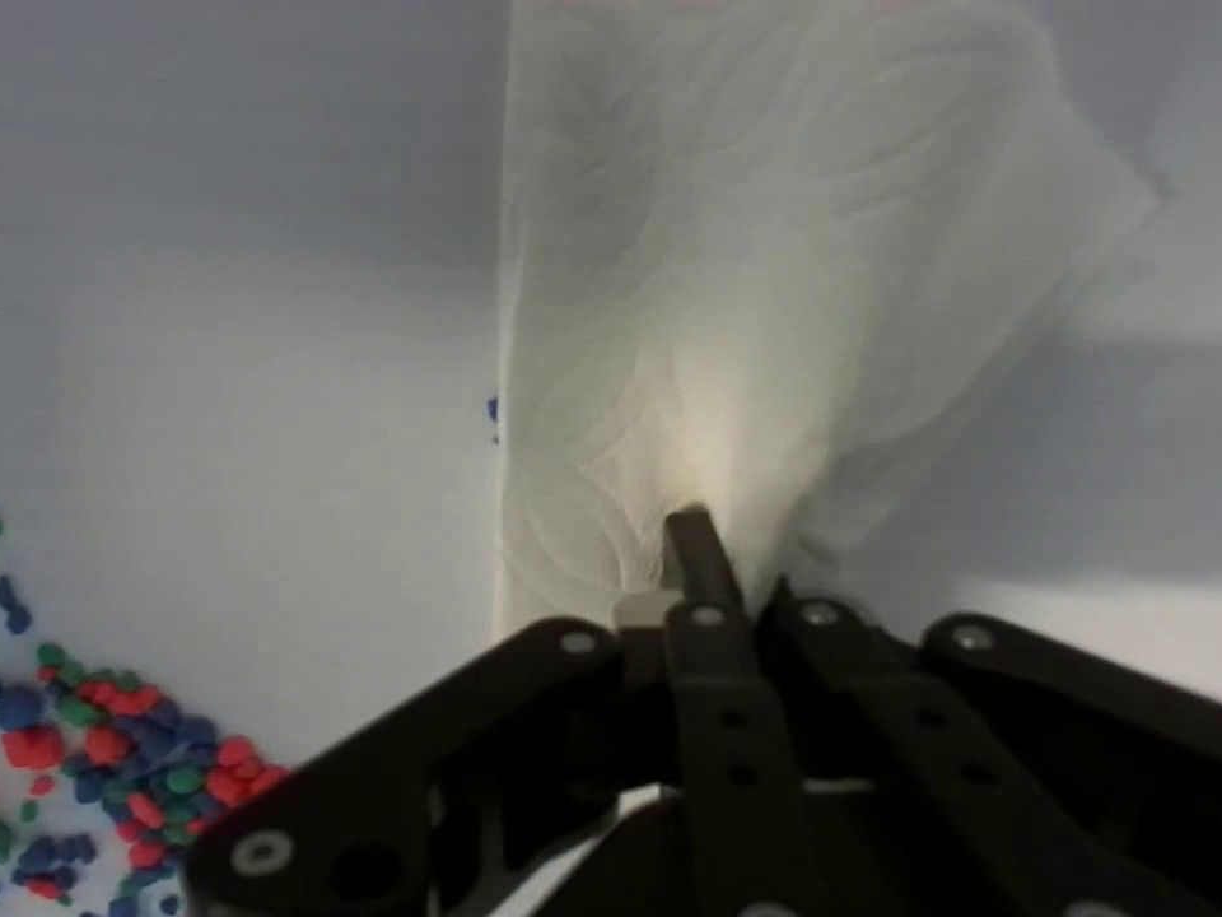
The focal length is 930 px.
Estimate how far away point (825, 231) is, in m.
0.15
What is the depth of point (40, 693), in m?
0.19
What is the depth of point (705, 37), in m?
0.15
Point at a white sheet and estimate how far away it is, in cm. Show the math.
Position in the image: (817, 189)
Edge pixels: (503, 313), (1043, 313)
Size in the image = 1043 − 503 = 540 px
Physical size ≈ 9.3 cm
Depth = focal length × physical size ÷ size in the image = 930 × 9.3 ÷ 540 = 16.0 cm
